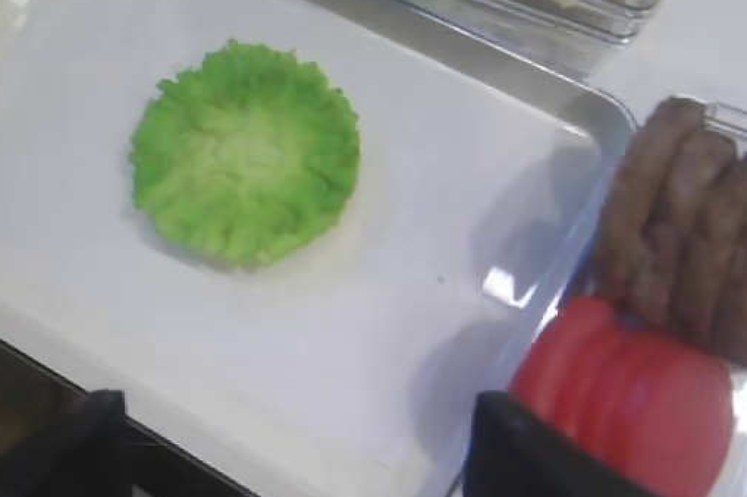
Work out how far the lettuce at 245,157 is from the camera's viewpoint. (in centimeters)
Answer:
The camera is 36.9cm from the lettuce at 245,157.
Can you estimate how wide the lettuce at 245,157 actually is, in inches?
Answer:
Around 4.5in, I'd say.
